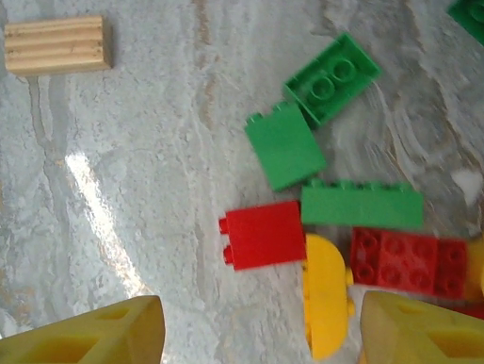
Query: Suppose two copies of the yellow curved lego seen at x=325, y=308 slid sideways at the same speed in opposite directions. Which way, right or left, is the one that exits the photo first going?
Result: right
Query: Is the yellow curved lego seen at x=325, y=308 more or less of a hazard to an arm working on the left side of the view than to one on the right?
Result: less
